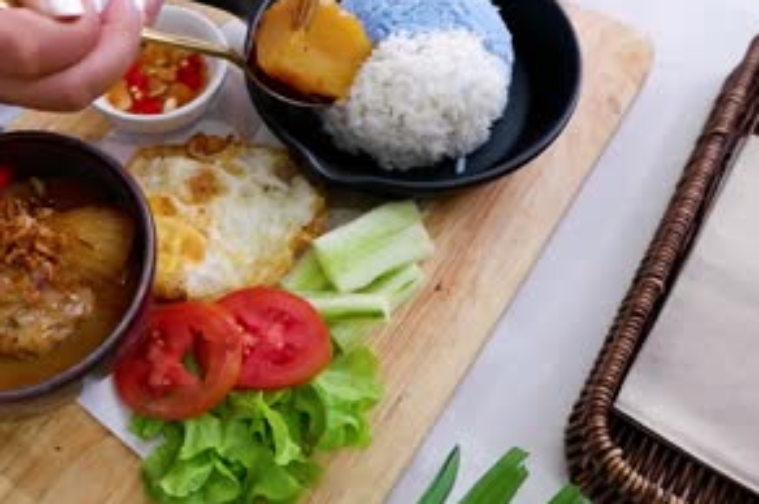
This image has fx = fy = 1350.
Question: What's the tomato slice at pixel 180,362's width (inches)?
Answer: 2.5

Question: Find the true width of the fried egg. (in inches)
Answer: 3.6

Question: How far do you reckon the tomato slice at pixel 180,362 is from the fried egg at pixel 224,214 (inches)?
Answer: 3.6

